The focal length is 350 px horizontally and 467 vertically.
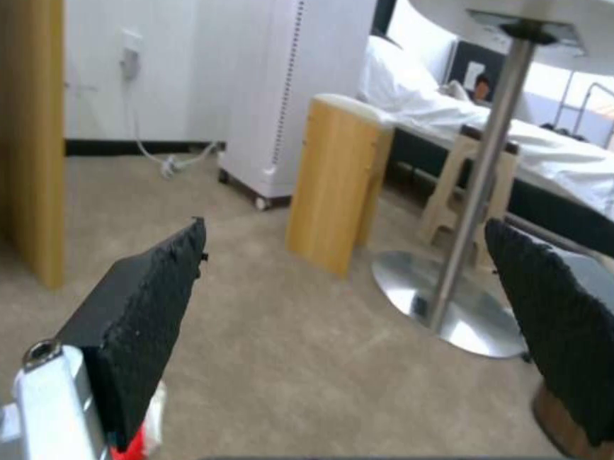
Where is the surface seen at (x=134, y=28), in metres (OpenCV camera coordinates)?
(-0.689, -0.608, 1.409)

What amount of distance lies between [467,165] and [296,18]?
1.012 metres

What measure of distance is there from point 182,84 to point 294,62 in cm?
65.7

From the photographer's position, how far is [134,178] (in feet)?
4.375

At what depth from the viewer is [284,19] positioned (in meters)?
1.255

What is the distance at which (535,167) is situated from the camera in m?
1.827

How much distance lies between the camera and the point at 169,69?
1.583 meters

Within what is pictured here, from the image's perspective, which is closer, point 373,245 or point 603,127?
point 373,245

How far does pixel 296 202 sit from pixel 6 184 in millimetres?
743

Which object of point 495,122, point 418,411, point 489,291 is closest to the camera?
point 418,411

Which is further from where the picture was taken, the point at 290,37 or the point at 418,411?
the point at 290,37

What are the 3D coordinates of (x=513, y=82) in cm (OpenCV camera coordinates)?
(62.8, -33.6, 101.4)

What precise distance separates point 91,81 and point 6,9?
2.334 feet

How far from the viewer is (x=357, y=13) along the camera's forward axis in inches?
58.00

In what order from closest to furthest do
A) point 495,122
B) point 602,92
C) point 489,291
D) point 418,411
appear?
point 418,411, point 495,122, point 489,291, point 602,92

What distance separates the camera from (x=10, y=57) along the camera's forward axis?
0.691 m

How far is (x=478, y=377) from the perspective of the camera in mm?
914

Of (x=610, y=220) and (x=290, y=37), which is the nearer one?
(x=290, y=37)

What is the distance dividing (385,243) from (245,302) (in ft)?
2.669

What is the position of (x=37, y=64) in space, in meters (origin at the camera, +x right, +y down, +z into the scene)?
(-0.479, -0.222, 0.632)

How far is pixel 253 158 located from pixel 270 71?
26.4cm

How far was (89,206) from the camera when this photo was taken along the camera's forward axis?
1072mm

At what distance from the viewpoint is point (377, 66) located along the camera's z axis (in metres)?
2.330
